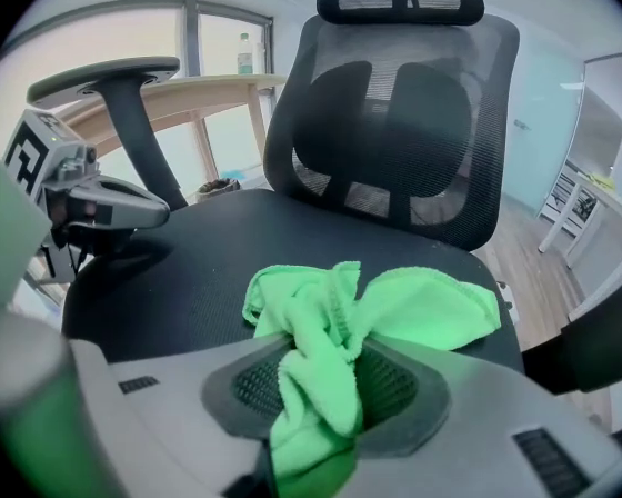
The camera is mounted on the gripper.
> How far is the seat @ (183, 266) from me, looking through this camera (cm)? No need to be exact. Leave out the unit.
18
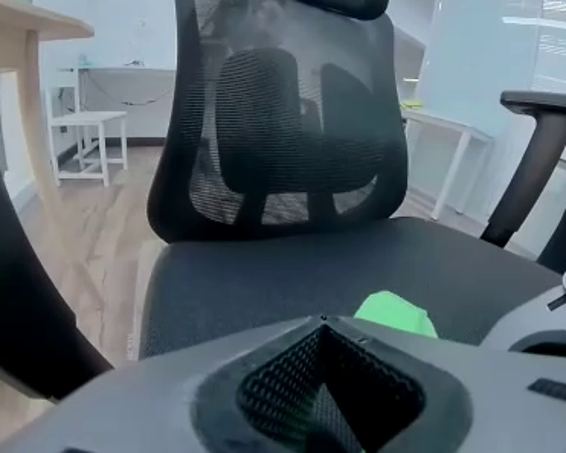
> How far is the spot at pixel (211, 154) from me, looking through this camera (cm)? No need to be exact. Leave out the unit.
31
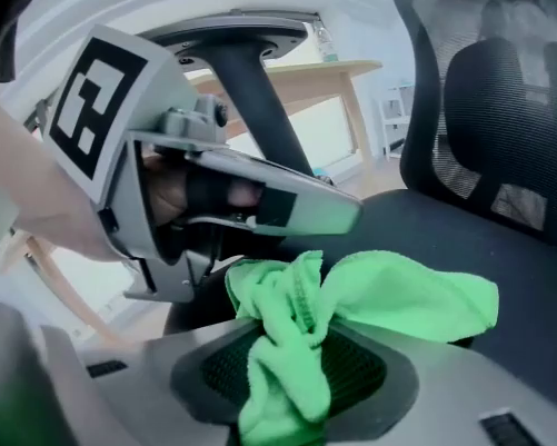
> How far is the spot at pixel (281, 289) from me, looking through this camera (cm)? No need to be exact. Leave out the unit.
10
